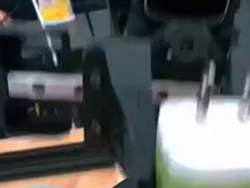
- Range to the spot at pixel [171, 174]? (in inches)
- 3.7 inches.
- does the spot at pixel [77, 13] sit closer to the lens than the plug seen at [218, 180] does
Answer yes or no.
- No.
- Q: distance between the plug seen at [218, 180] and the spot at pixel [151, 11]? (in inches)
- 4.8 inches.
